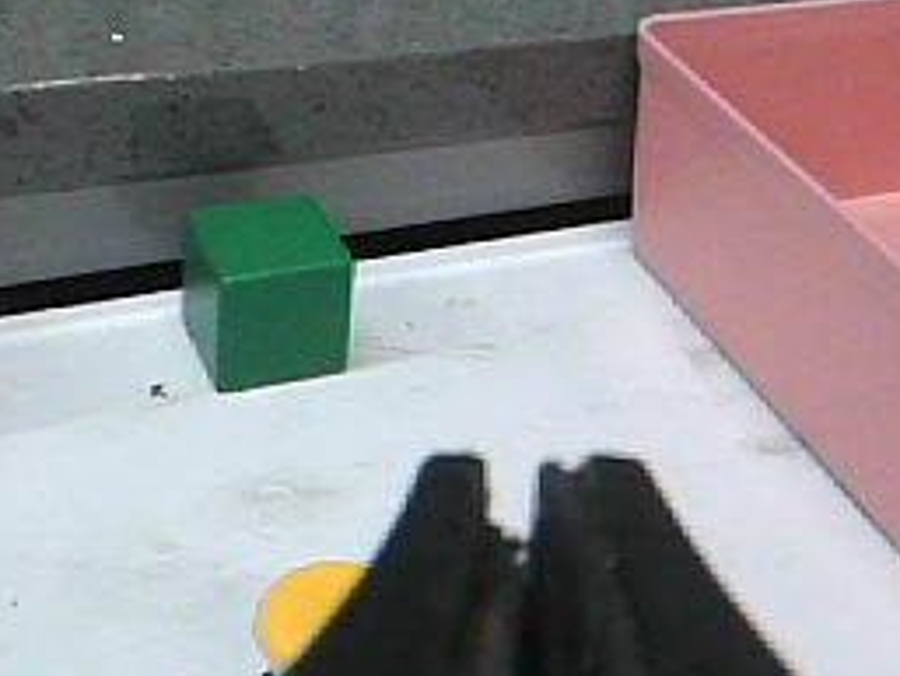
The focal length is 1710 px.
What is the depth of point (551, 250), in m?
0.708
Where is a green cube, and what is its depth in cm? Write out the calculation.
Position in the image: (264, 264)
Edges: (267, 197), (267, 383)
Apparent size = 383 - 197 = 186 px
Actual size ≈ 6.7 cm
Distance from the camera = focal length * actual size / apparent size = 1710 * 6.7 / 186 = 61.6 cm
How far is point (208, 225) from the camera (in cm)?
60.5
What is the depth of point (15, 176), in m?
0.601
